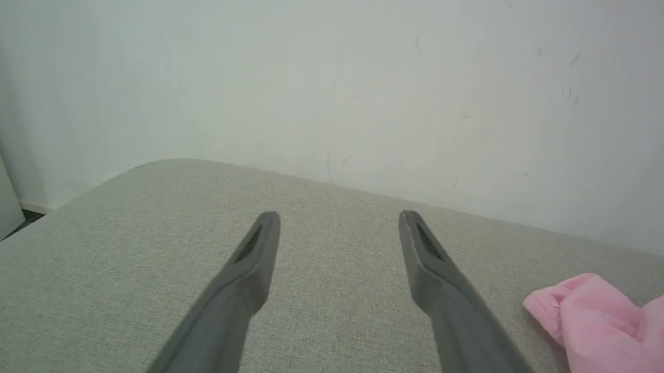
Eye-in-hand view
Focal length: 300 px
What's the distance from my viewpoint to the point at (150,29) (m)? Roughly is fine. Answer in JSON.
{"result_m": 0.57}
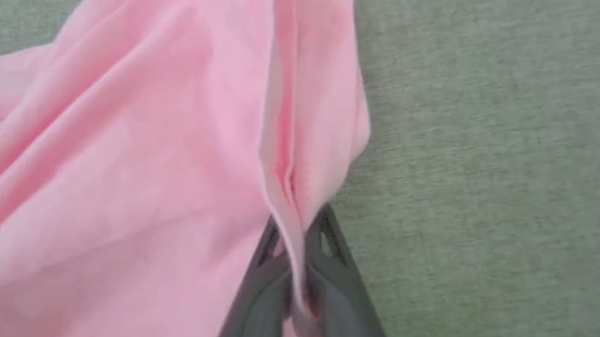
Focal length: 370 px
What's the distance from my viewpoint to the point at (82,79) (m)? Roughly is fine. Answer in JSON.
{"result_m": 0.11}
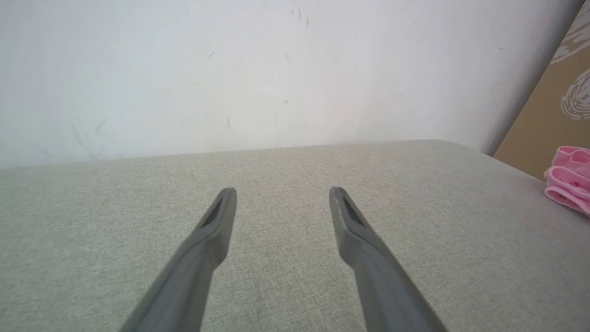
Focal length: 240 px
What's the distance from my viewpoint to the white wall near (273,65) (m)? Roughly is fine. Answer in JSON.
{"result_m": 0.47}
